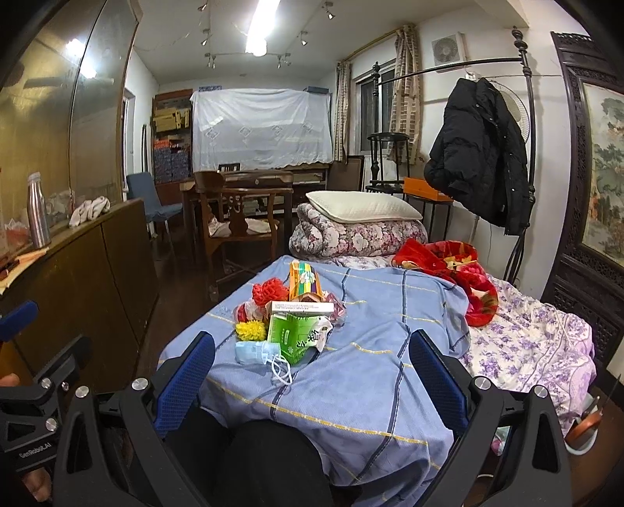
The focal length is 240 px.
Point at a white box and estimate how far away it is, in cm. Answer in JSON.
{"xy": [302, 308], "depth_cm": 37.2}
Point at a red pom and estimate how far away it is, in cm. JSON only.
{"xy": [266, 291], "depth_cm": 38.3}
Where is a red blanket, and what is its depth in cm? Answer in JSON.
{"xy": [456, 273], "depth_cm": 89.7}
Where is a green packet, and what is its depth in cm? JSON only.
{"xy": [295, 335], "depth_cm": 34.8}
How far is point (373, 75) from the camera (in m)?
1.735
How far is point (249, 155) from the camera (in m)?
2.967
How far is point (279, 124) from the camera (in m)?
2.955
